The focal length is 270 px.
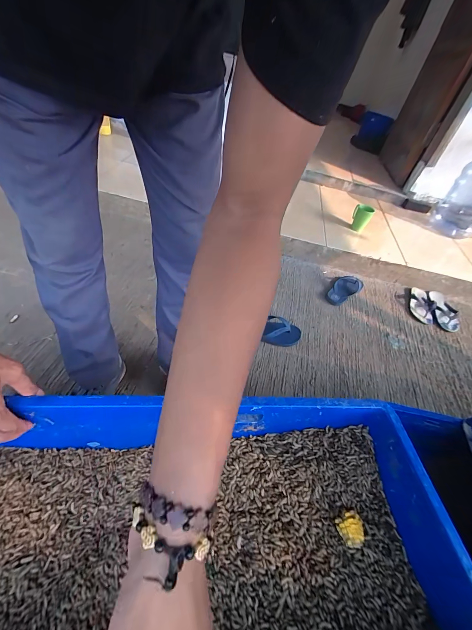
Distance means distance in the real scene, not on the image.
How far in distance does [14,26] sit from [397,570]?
2.671 ft

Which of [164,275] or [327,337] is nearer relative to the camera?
[164,275]

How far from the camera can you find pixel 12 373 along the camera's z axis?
34.1cm

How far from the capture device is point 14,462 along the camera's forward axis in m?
0.43

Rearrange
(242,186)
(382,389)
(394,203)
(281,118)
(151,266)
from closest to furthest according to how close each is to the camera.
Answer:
(281,118) < (242,186) < (382,389) < (151,266) < (394,203)

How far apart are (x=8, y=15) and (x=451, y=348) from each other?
146.3cm

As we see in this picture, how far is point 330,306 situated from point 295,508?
2.900 feet

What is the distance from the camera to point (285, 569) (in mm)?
368

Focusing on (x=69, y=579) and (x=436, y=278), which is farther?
(x=436, y=278)

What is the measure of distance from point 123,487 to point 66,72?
1.932ft

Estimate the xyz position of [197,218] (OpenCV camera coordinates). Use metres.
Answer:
(-0.067, -0.169, 0.479)

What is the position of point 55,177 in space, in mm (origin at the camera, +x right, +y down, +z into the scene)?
(-276, -210, 416)

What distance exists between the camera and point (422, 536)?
37.4cm

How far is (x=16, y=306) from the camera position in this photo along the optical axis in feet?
2.98

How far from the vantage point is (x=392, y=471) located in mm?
433

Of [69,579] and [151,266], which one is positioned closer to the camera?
[69,579]

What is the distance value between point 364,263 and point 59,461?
4.648 feet

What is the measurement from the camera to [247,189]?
0.672 ft

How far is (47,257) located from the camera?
18.73 inches

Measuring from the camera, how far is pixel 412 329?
117.5 centimetres

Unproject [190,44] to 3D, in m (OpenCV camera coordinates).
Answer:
(-0.061, -0.360, 0.364)

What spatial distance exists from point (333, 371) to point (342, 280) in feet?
1.73

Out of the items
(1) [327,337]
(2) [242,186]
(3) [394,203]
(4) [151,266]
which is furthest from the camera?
(3) [394,203]
